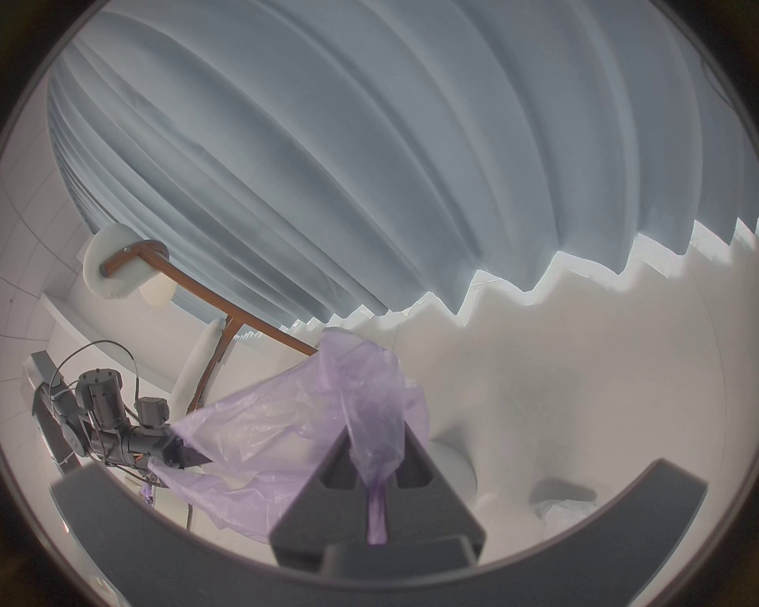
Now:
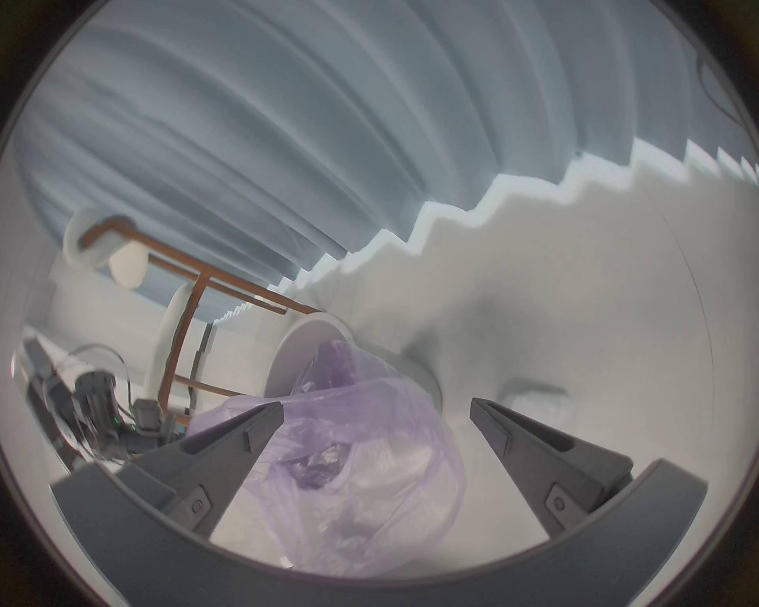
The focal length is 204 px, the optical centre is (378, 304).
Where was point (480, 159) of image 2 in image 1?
[545, 237]
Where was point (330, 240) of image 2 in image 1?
[371, 296]
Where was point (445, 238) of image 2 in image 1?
[496, 313]
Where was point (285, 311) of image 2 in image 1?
[311, 351]
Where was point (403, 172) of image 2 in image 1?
[460, 240]
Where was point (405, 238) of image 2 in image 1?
[453, 309]
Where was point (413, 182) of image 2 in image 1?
[468, 249]
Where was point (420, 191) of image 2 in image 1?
[474, 259]
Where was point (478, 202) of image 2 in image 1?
[536, 284]
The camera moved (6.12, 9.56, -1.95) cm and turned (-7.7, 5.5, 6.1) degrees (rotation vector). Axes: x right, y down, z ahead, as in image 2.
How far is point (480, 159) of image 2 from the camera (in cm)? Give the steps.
Match in image 1: (545, 237)
Lens distortion: too large to triangulate
Depth by eye ≈ 33.7 cm
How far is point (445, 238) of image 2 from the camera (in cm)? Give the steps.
Match in image 1: (496, 313)
Lens distortion: too large to triangulate
Depth by eye ≈ 46.4 cm
